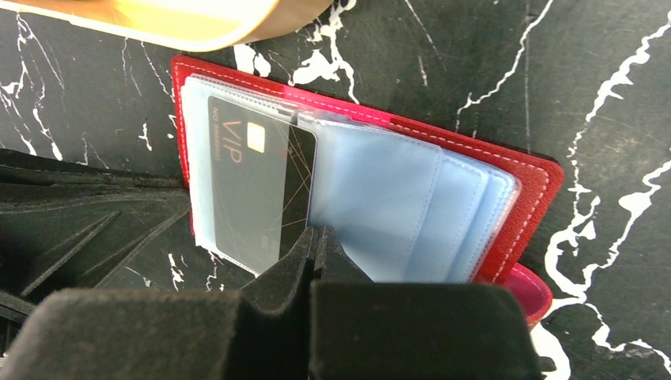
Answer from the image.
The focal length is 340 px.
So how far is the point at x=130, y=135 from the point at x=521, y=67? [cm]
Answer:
19.2
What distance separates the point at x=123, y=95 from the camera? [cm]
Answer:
17.8
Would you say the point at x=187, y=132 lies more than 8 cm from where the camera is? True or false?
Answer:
true
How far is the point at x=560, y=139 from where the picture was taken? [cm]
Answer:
10.4
